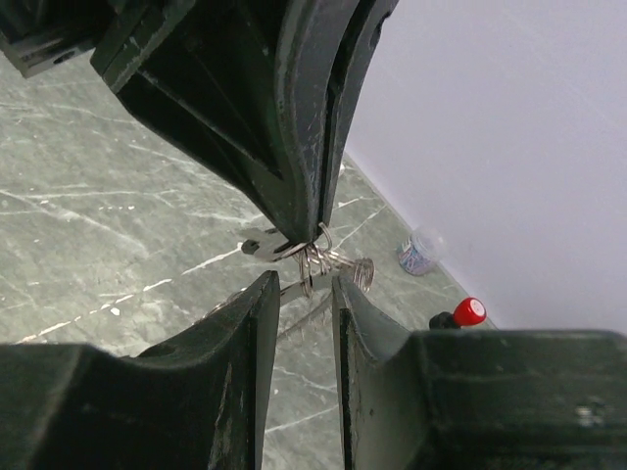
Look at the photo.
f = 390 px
### Can you tell if the spot at pixel <225, 241> is closer to the camera than the spot at pixel <231, 49>?
A. No
B. Yes
A

### Give me the range from the camera to the spot at pixel <327, 420>.
A. 23.1 cm
B. 40.2 cm
B

### Assess if the spot at pixel <133, 71> is at a larger distance from the camera than the spot at pixel <230, 387>.
A. No
B. Yes
B

